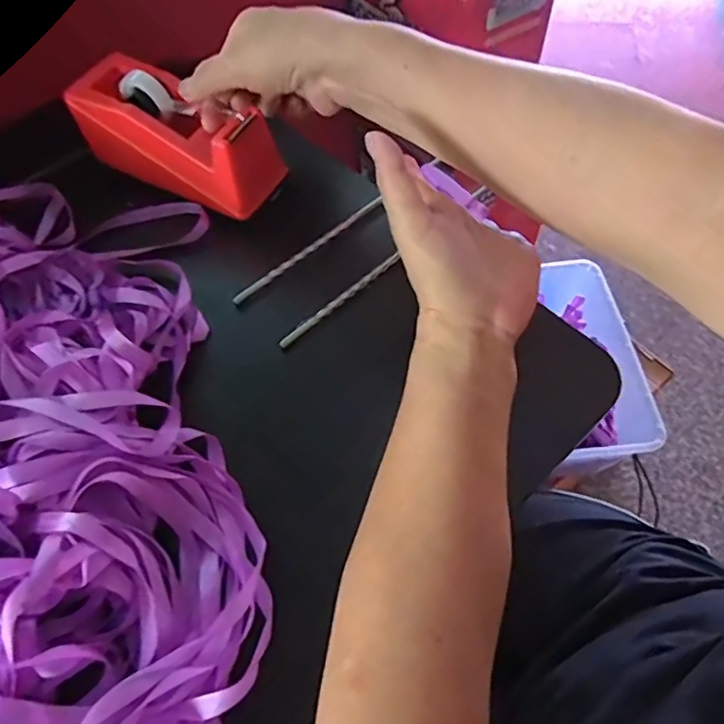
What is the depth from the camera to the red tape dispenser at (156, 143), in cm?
42.3
